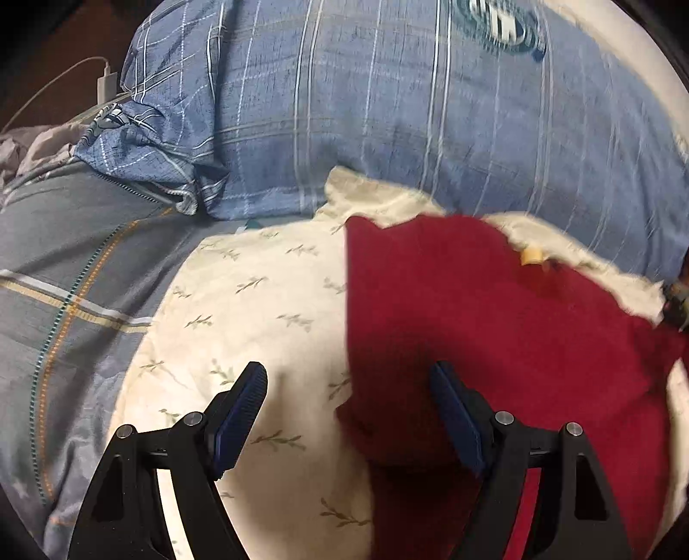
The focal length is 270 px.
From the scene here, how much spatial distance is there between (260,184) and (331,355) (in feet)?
0.840

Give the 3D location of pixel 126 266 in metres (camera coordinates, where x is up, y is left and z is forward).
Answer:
(0.026, 0.223, 0.202)

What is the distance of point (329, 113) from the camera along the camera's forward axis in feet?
0.866

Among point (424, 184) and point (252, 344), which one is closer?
point (252, 344)

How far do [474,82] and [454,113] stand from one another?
2.44 inches

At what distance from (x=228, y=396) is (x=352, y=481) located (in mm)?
84

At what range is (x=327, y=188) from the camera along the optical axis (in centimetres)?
31.7

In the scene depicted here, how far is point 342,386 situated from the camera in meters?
0.155

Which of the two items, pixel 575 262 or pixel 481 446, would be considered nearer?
pixel 481 446

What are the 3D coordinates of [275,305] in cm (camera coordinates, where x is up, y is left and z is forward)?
(-1.1, 5.3, 19.7)

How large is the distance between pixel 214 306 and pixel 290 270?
0.237 feet

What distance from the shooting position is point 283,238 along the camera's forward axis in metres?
0.263

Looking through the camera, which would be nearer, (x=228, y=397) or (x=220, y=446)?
(x=220, y=446)

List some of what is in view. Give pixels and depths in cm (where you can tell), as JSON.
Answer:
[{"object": "tan neck label", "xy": [532, 257], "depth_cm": 25.7}, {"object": "large blue plaid pillow", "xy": [388, 108], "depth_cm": 25.9}, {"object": "grey plaid blanket", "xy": [56, 267]}, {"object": "small dark red garment", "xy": [487, 319]}, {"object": "cream leaf-print cloth", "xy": [259, 302], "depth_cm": 20.0}]

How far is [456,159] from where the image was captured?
28.0cm

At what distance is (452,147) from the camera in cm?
27.4

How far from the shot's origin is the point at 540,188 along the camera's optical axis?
0.282 m

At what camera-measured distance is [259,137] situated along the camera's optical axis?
11.01 inches
